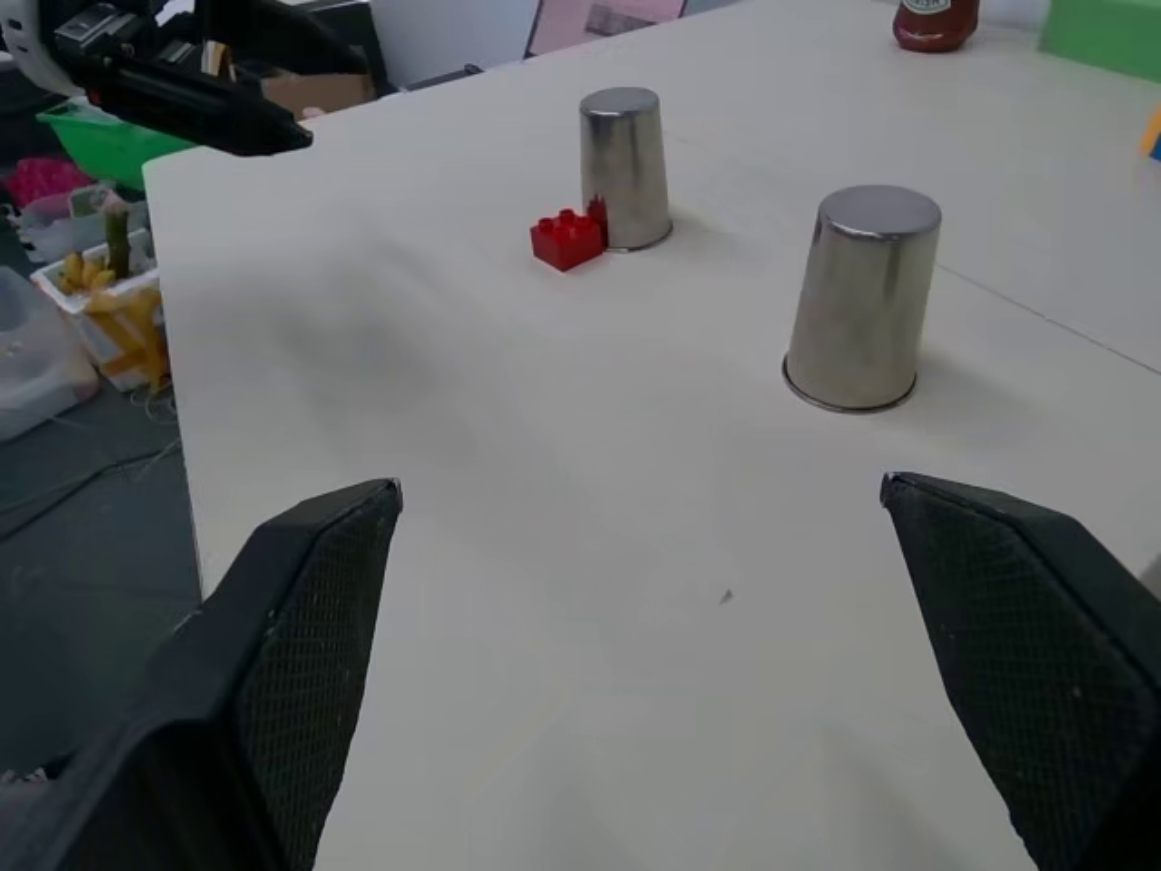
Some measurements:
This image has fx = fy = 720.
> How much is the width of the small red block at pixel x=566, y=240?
29 millimetres
